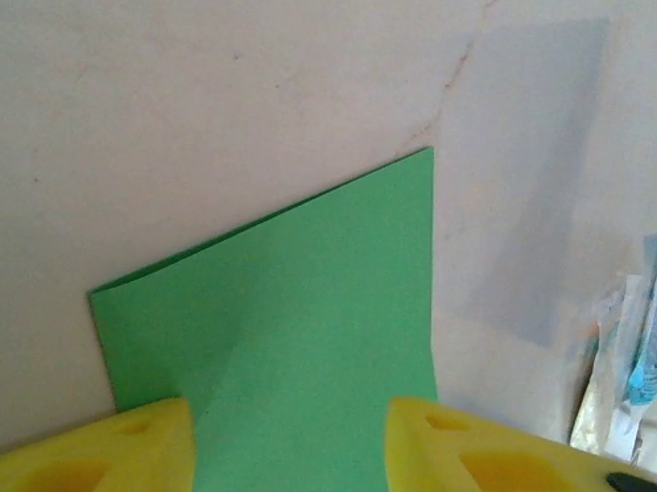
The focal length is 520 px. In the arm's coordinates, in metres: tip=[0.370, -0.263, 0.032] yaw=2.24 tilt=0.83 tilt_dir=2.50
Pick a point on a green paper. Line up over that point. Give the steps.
Green paper: at (286, 325)
Going straight down, the gripper lands at: (234, 394)
Offset right in the picture ≈ 0.014 m
Offset up in the picture ≈ 0.010 m
Picture right, in the arm's axes = (cos(yaw), sin(yaw)) = (cos(2.24), sin(2.24)) = (-0.620, 0.784)
Picture up, in the arm's axes = (-sin(yaw), cos(yaw)) = (-0.784, -0.620)
Move = offset right * picture right + offset up * picture up = 0.014 * (-0.620, 0.784) + 0.010 * (-0.784, -0.620) = (-0.017, 0.005) m
Target = tip + move = (0.370, -0.263) + (-0.017, 0.005) = (0.353, -0.258) m
Distance to move = sqrt((-0.017)^2 + 0.005^2) = 0.018 m
Lined up already (within 0.02 m)? 0.018 < 0.02, so yes
